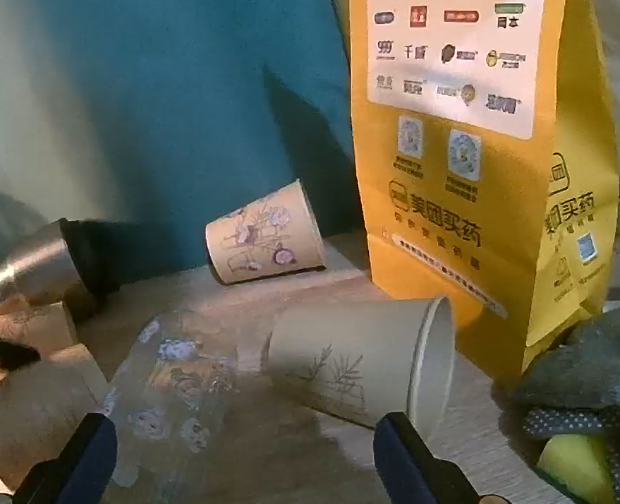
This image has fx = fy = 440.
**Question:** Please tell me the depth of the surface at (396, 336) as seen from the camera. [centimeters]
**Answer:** Depth: 18.1 cm.

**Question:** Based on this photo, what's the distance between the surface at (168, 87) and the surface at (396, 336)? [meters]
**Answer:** approx 0.262 m

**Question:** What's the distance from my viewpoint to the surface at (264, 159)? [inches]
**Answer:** Its depth is about 14.3 in.

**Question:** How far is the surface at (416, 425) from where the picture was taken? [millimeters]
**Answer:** 171 mm or so.

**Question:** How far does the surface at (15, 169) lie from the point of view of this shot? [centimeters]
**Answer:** The depth is 32.4 cm.

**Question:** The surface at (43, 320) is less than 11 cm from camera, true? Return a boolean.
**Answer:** false

